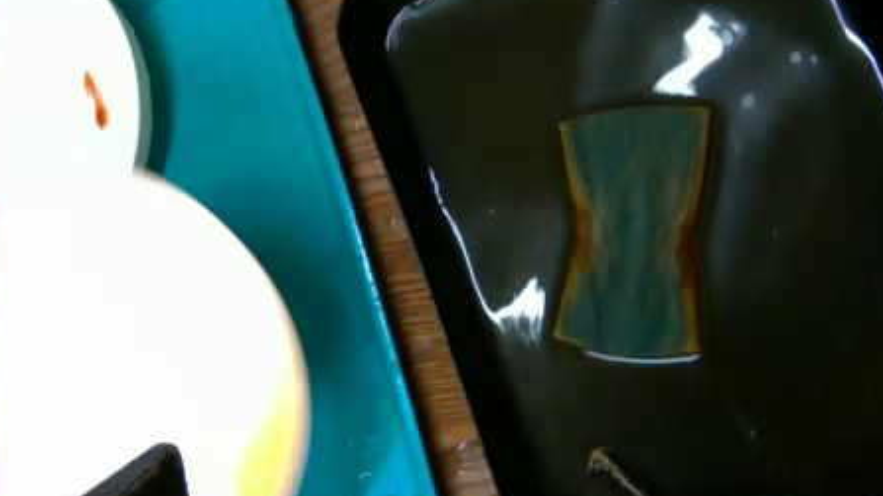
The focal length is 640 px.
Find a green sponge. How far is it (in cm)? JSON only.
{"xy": [637, 232], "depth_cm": 23.9}
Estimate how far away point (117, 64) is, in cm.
36.7
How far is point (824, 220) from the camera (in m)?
0.232
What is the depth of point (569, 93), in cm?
27.1
